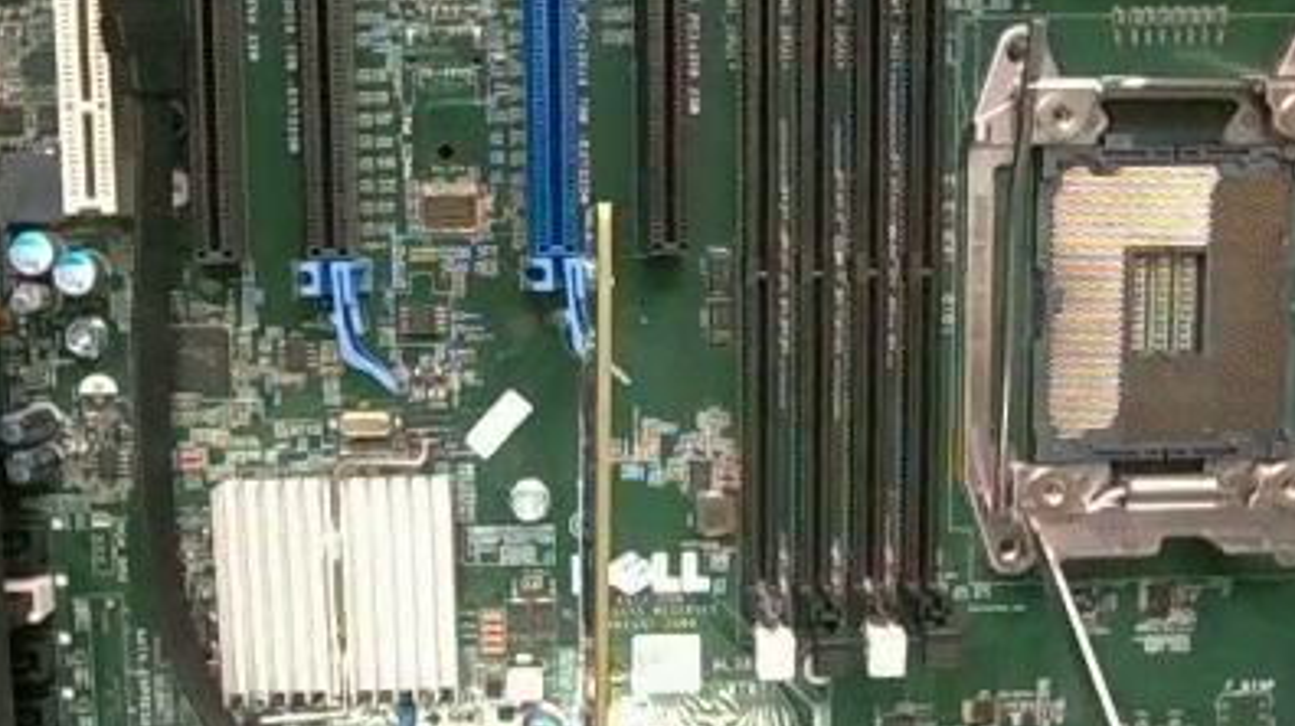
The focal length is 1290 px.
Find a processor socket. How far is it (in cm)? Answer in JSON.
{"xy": [1182, 292], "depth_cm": 24.4}
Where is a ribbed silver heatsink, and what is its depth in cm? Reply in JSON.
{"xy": [341, 583], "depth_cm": 24.0}
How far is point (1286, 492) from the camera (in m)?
0.245
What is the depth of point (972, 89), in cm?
24.0
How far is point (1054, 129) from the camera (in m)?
0.234
